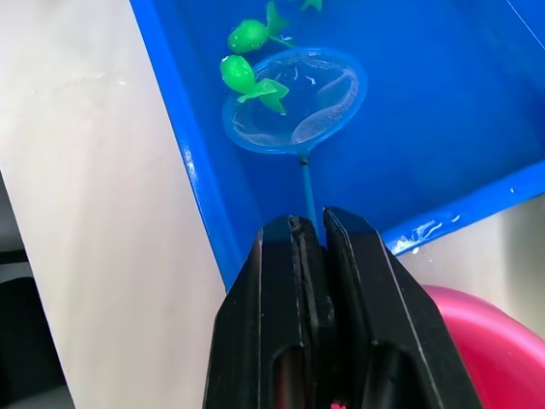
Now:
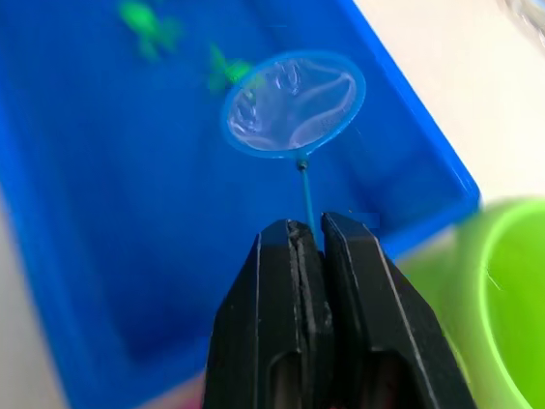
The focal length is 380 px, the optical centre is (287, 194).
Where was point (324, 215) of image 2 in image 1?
on the gripper
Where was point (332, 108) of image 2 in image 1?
moved
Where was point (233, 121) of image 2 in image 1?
moved
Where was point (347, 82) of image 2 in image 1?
moved
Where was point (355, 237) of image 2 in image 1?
on the gripper
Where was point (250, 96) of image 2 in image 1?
moved
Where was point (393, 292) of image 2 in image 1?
on the gripper
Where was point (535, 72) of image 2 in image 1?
out of view
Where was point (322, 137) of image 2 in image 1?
moved
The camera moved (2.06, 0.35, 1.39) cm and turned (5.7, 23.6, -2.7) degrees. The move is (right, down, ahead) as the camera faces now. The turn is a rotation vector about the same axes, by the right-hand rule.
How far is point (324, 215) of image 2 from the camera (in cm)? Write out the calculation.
Match in image 1: it moves with the camera, so can't triangulate
Depth ~ 8.8 cm
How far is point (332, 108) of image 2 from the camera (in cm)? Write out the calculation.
Match in image 1: it moved, so can't triangulate
Depth ~ 18.4 cm
